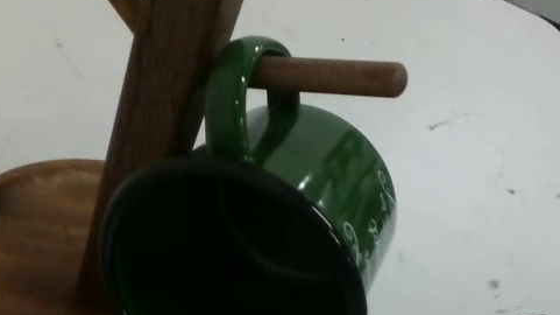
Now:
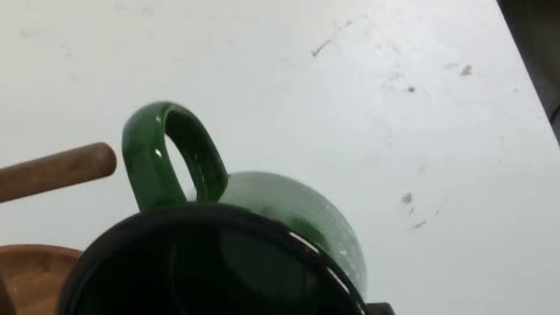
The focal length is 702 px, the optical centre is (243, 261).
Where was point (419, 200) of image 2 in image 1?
[504, 289]
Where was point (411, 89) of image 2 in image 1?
[511, 191]
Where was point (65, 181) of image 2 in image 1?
[353, 87]
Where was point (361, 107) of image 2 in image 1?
[466, 188]
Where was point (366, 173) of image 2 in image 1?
[461, 246]
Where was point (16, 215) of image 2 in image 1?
hidden
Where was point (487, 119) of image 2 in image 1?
out of view
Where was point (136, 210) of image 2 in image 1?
hidden
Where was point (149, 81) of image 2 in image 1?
hidden
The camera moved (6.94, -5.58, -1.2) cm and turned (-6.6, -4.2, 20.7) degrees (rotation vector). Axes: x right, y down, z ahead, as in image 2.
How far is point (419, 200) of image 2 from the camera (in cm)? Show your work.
Match in image 1: (504, 289)
Lens distortion: small
Without the rotation = (504, 289) rotated by (6.6, 4.2, -20.7) degrees = (544, 102)
Parallax in x = 544 - 419 = 125 px
Pixels from centre = 544 - 243 = 301 px
Depth = (focal length * move right - pixels from centre * move ahead) / parallax = (702 * 6.94 - 301 * (-1.2)) / 125 = (4871.88 - (-361.2)) / 125 = 5233.08 / 125 = 41.9 cm
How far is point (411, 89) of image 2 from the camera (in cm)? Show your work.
Match in image 1: (511, 191)
Lens distortion: small
Without the rotation = (511, 191) rotated by (6.6, 4.2, -20.7) degrees = (519, 0)
Parallax in x = 519 - 411 = 108 px
Pixels from centre = 519 - 243 = 276 px
Depth = (focal length * move right - pixels from centre * move ahead) / parallax = (702 * 6.94 - 276 * (-1.2)) / 108 = (4871.88 - (-331.2)) / 108 = 5203.08 / 108 = 48.2 cm
